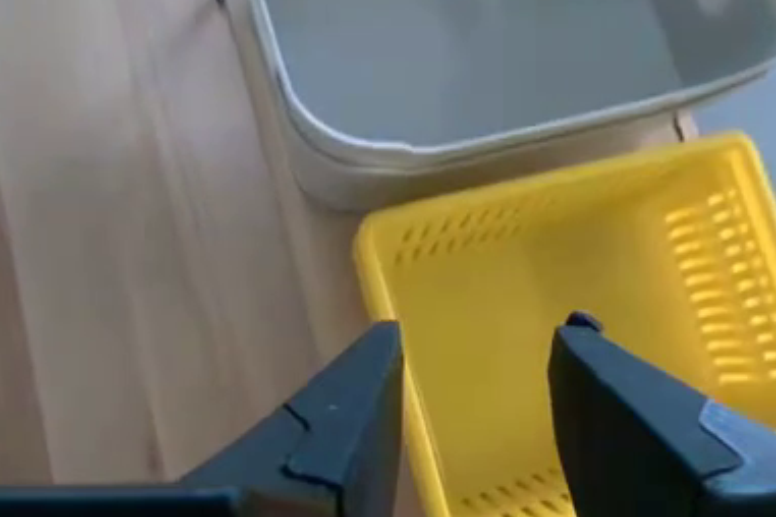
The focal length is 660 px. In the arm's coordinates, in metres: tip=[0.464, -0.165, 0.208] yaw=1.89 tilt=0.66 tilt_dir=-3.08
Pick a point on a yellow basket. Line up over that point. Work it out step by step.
Yellow basket: at (638, 239)
Going straight down, the gripper lands at: (351, 397)
Error right in the picture ≈ 0.121 m
Error up in the picture ≈ 0.067 m
Picture right, in the arm's axes = (cos(yaw), sin(yaw)) = (cos(1.89), sin(1.89)) = (-0.314, 0.949)
Picture up, in the arm's axes = (-sin(yaw), cos(yaw)) = (-0.949, -0.314)
Move = error right × picture right + error up × picture up = 0.121 × (-0.314, 0.949) + 0.067 × (-0.949, -0.314) = (-0.102, 0.094) m
New position = tip + move = (0.464, -0.165) + (-0.102, 0.094) = (0.362, -0.071) m
Distance to move = √((-0.102)² + 0.094²) = 0.139 m
Lined up before the move (within 0.02 m)? 0.139 ≥ 0.02, so no
